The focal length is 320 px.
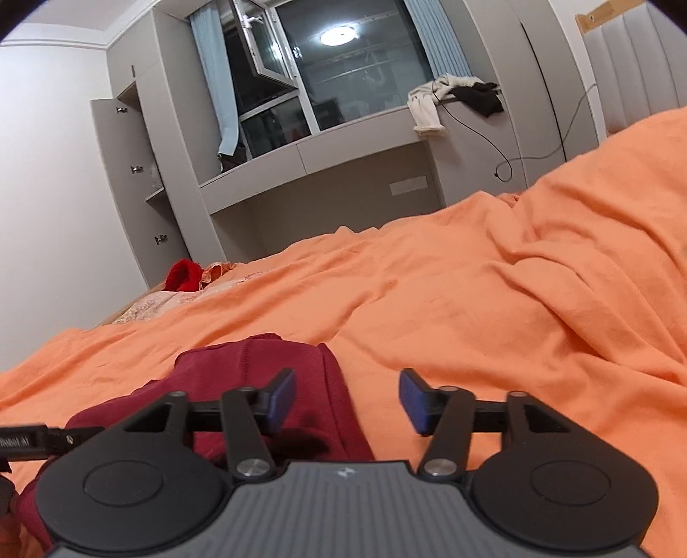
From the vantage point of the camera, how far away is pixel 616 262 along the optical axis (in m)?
0.18

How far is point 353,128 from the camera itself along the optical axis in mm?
1490

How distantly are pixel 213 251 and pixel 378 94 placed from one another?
168.2 cm

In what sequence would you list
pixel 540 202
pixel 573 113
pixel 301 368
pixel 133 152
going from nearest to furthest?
1. pixel 301 368
2. pixel 540 202
3. pixel 573 113
4. pixel 133 152

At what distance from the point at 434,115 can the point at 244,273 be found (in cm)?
114.3

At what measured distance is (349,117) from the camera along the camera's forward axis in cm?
217.2

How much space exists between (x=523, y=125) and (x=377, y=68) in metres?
1.32

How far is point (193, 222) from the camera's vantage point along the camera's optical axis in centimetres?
185.3

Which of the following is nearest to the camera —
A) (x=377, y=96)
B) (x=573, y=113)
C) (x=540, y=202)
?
(x=540, y=202)

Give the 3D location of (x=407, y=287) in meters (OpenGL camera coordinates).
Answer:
(0.063, 0.011, -0.341)

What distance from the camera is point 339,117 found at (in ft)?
7.14

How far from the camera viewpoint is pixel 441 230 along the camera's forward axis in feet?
1.51

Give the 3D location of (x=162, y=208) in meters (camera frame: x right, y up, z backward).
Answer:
(-1.388, 0.667, -2.022)

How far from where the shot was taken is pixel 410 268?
0.40 metres

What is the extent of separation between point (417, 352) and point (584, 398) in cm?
13.0

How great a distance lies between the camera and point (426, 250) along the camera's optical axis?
423 mm

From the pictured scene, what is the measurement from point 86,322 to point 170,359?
5.208 ft

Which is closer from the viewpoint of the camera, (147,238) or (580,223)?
(580,223)

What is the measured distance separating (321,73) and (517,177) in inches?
67.25

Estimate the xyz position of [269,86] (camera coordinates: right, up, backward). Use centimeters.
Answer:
(-61.6, 164.5, -203.2)

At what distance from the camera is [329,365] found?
0.23m

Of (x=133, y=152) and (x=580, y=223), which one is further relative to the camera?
(x=133, y=152)

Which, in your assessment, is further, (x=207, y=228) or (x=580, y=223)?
(x=207, y=228)
